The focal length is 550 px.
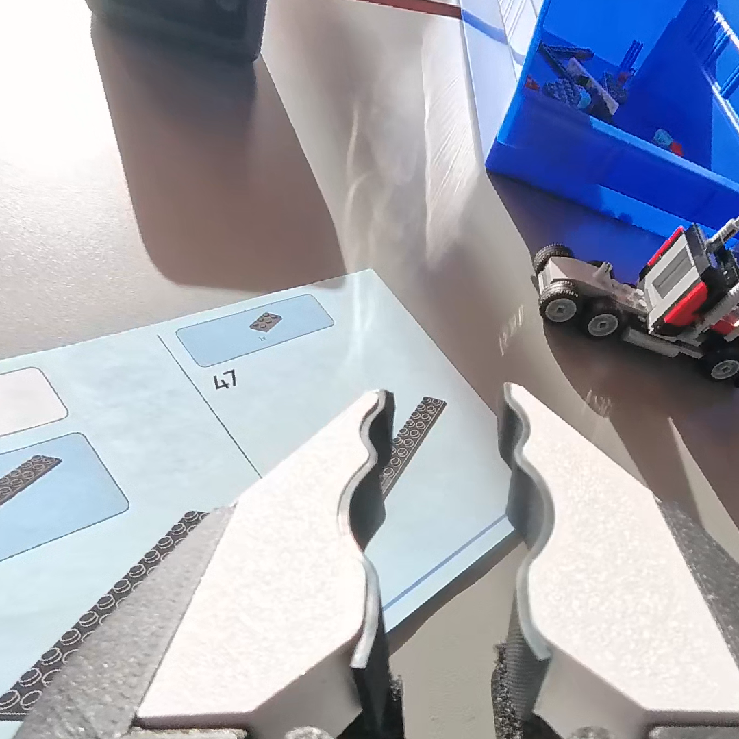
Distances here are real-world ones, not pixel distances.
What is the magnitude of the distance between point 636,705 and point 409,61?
41.6cm

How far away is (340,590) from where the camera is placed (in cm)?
7.6

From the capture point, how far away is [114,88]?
27.6 centimetres

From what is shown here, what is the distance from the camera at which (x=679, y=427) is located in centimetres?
25.2

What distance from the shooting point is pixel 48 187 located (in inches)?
8.94

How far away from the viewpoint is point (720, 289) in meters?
0.242

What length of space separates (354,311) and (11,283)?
11.1cm

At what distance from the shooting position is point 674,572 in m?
0.071

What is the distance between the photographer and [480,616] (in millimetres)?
164

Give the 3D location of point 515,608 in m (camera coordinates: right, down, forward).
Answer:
(0.049, 0.079, 0.166)

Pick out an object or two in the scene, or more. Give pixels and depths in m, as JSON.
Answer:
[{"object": "partly built lego truck", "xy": [657, 304], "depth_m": 0.264}, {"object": "open light-blue instruction booklet", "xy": [27, 478], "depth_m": 0.156}, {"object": "blue bin", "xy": [611, 9], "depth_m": 0.513}]

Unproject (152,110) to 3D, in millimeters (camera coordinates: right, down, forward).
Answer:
(-88, -107, 275)

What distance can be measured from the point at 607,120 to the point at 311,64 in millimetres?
240

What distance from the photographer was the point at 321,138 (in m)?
0.307
